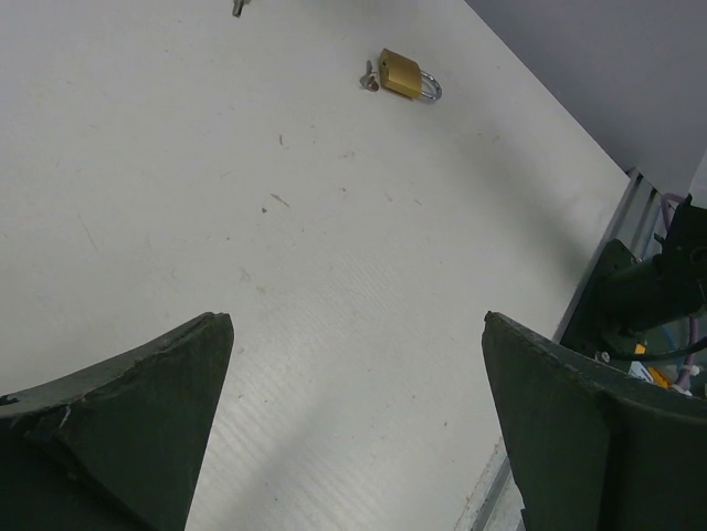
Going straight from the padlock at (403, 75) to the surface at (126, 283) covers 326 mm.
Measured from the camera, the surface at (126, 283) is 238 mm away.
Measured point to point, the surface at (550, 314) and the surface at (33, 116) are 417 mm apart.
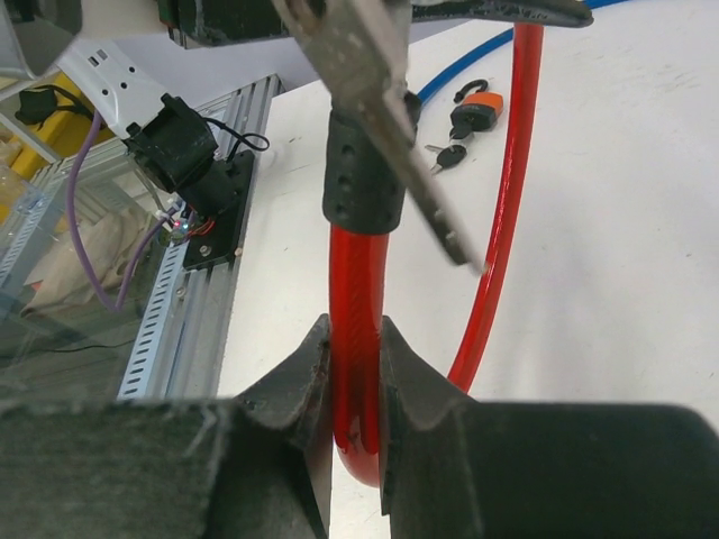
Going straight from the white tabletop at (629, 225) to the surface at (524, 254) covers 83 mm.
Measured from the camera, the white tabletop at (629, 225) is 343 mm away.
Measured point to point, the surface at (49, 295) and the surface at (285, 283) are 575 mm apart.
